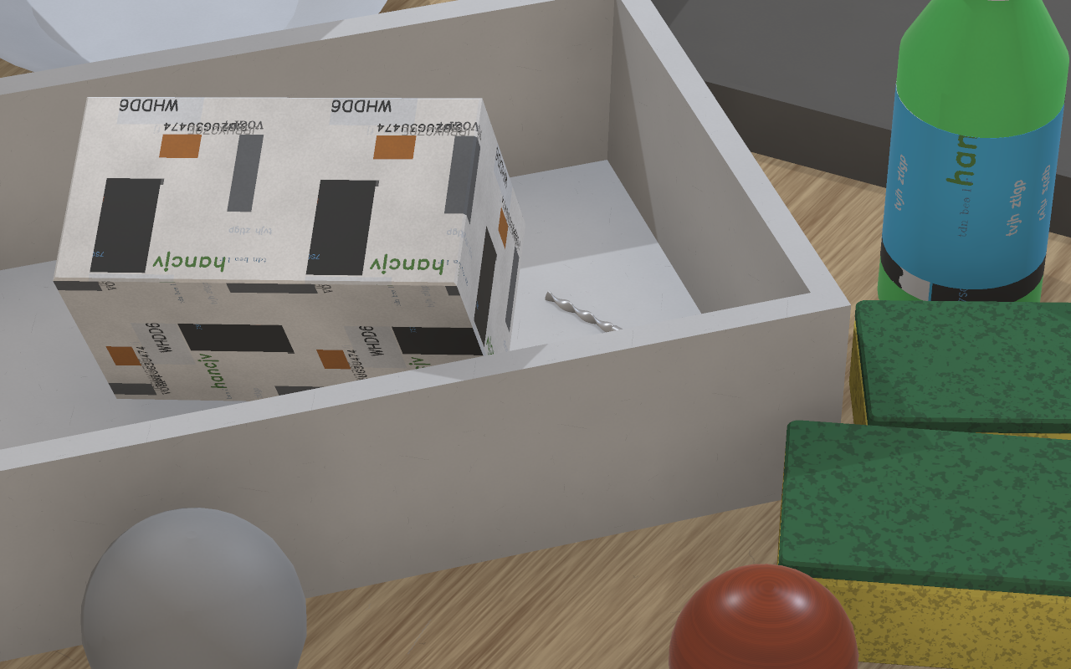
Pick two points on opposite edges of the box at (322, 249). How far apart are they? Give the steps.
Actual size ≈ 15.4 cm
Edge pixels: (59, 248), (521, 250)
Size in pixels = sqrt((521 - 59)^2 + (250 - 248)^2) = 462 px
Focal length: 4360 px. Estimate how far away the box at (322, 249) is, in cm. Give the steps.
Distance = focal length * actual size / size in pixels = 4360 * 15.4 / 462 = 145.3 cm
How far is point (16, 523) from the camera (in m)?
1.305
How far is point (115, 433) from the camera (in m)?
1.306
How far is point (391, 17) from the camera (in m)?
1.487
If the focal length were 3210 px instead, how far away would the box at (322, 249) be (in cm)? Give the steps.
Distance = focal length * actual size / size in pixels = 3210 * 15.4 / 462 = 107.0 cm
